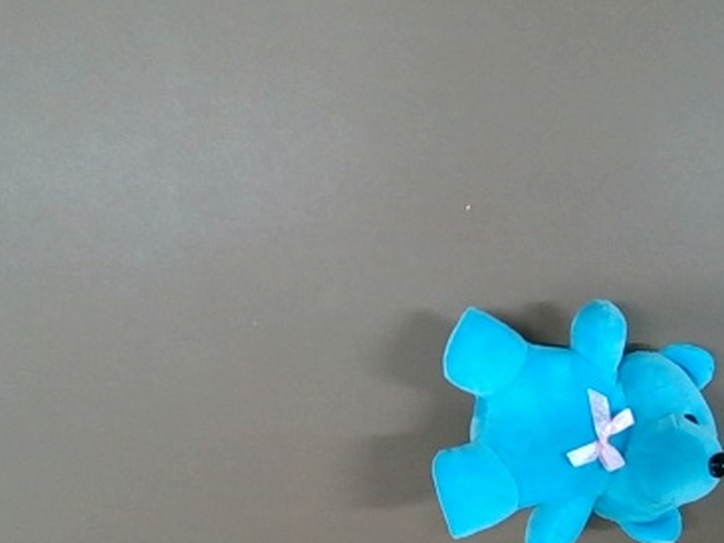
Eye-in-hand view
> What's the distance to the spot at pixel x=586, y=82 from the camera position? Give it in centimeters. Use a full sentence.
The camera is separated from the spot at pixel x=586, y=82 by 52.4 centimeters.
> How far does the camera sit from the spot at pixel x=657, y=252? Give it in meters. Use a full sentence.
The z-distance from the camera to the spot at pixel x=657, y=252 is 0.528 meters.
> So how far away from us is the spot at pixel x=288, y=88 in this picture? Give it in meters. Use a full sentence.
The spot at pixel x=288, y=88 is at a depth of 0.536 meters.
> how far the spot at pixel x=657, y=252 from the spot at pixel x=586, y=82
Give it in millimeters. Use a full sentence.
The actual distance between the spot at pixel x=657, y=252 and the spot at pixel x=586, y=82 is close to 125 millimeters.
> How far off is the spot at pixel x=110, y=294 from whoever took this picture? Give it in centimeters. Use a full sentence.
From the lens, the spot at pixel x=110, y=294 is about 55.2 centimeters away.
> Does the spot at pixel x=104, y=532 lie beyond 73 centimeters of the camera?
no
